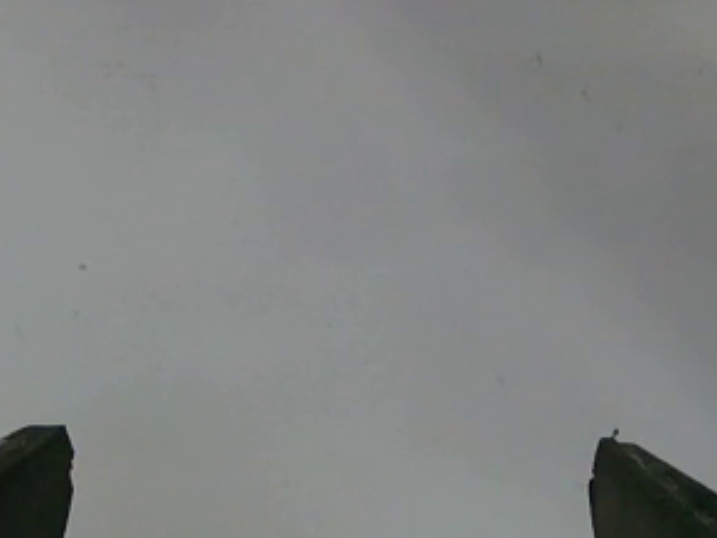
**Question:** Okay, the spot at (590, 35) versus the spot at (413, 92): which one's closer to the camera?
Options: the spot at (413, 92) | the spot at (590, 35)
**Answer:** the spot at (413, 92)

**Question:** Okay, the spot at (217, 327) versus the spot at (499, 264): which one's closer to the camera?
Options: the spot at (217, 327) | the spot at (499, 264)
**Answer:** the spot at (217, 327)

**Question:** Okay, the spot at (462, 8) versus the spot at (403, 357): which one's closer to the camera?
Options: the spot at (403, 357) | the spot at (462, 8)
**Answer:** the spot at (403, 357)

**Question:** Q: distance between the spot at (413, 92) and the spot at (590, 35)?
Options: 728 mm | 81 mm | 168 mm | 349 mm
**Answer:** 168 mm

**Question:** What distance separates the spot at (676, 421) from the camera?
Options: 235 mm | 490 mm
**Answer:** 490 mm

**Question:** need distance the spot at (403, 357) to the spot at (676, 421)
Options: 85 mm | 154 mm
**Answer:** 154 mm

